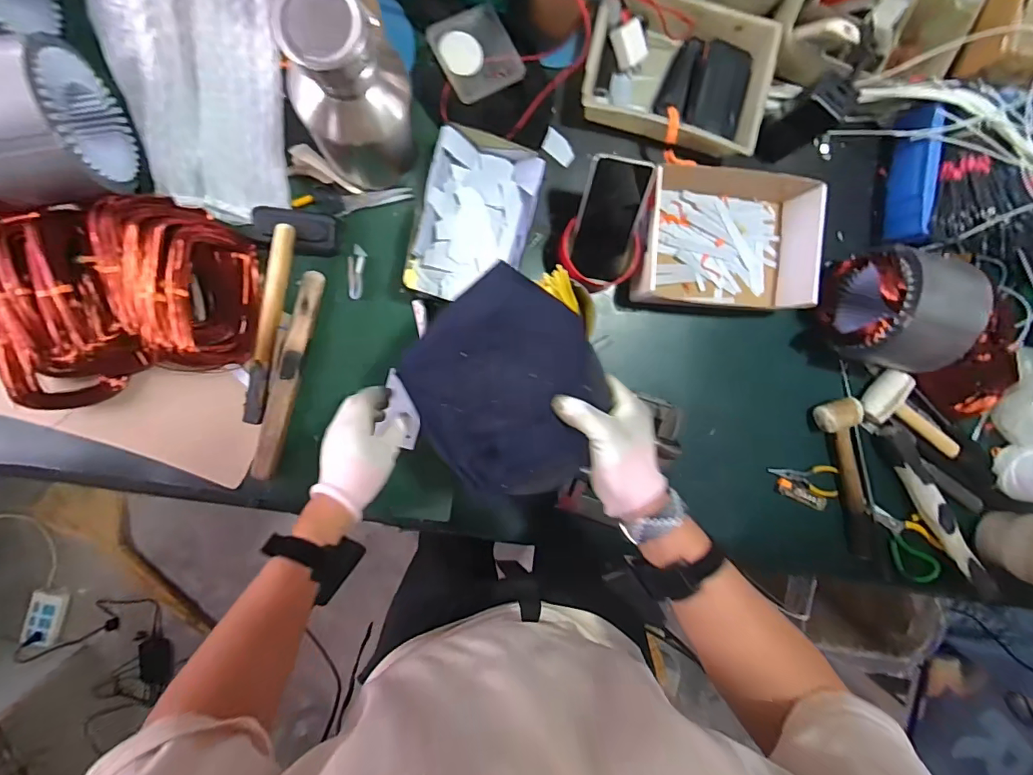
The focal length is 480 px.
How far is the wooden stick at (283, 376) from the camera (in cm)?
63.1
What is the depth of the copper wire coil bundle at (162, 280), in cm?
57.6
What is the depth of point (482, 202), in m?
0.600
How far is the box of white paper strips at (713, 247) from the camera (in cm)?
67.1
